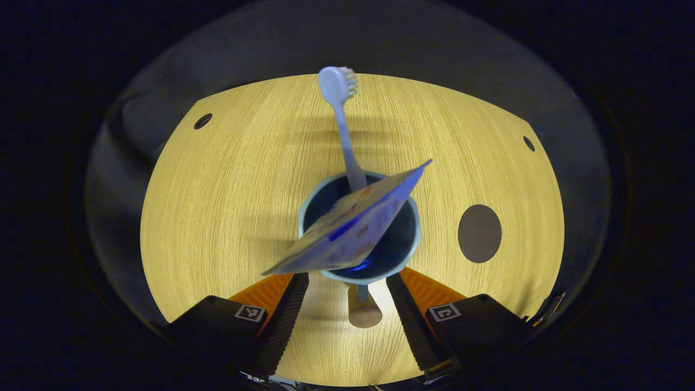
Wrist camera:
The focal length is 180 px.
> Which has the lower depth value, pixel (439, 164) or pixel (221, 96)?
It's pixel (439, 164).
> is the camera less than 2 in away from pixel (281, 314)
nope
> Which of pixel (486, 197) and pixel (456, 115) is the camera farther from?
Pixel (456, 115), I'd say.
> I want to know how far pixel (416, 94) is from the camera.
12.7 in.
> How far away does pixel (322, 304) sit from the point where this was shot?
Roughly 8.1 in from the viewpoint.
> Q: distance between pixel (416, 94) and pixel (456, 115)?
That's roughly 4.6 in.
